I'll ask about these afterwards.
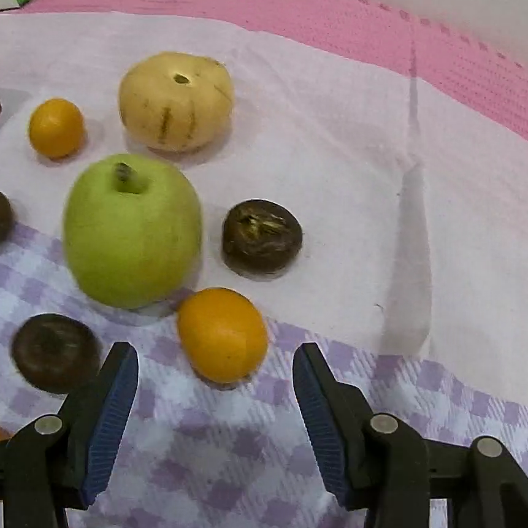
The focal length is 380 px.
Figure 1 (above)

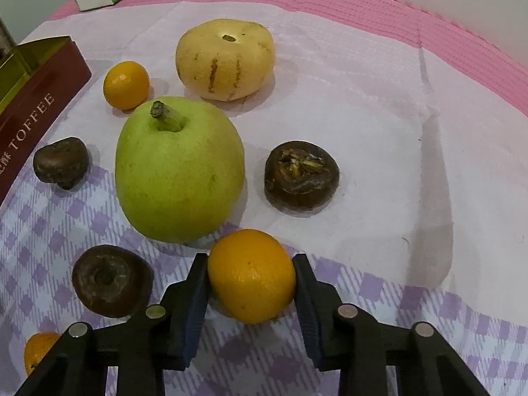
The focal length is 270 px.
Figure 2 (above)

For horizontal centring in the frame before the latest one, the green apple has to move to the right.
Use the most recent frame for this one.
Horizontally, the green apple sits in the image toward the left.
